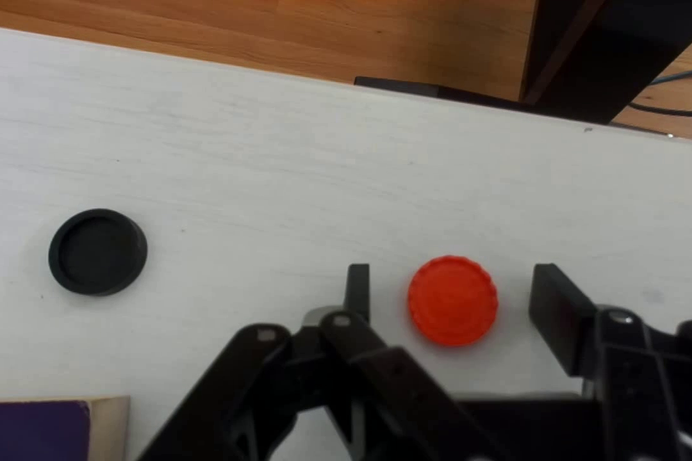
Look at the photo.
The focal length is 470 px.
Q: Give me the depth of the black disc @ <97, 253>. Use cm. Number only.
A: 16.9
Q: How wide is the black disc @ <97, 253>, for grasping purposes? Use cm. Number only.
A: 3.3
Q: Could you work out the distance between the black disc @ <97, 253> and the orange disc @ <453, 292>? Use cm. Number only.
A: 12.8
Q: Confirm or deny: the orange disc @ <453, 292> is wider than 1 cm. Return a boolean.
A: true
